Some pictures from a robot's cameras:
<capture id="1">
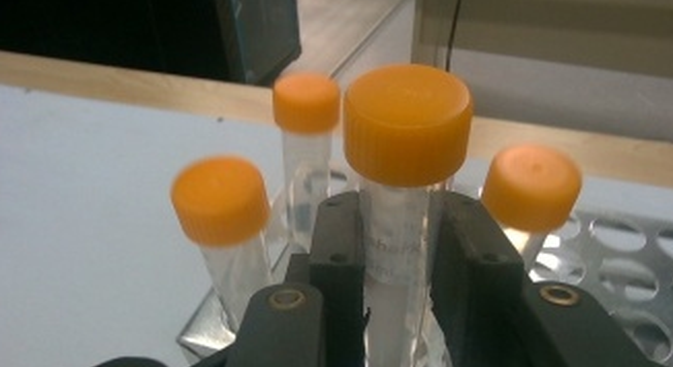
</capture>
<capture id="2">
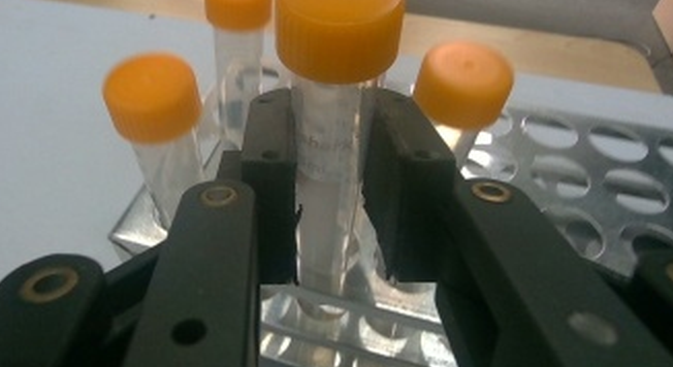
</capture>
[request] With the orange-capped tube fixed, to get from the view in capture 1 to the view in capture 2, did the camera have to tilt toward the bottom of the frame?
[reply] yes
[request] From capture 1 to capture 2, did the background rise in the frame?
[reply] yes
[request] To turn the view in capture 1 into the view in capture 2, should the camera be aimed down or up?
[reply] down
